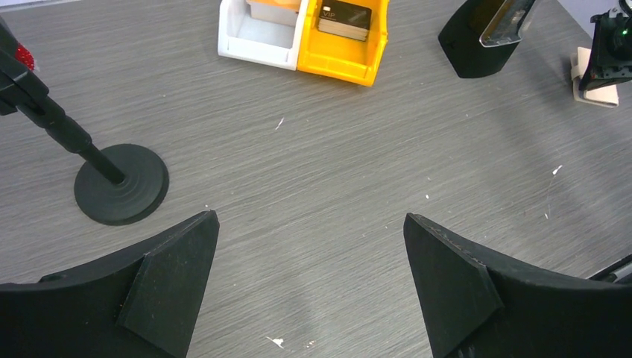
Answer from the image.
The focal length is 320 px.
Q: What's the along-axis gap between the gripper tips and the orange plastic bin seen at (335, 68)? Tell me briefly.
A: Approx. 35.7 centimeters.
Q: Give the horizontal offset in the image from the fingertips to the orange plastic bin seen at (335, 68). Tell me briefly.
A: Close to 3.4 centimeters right.
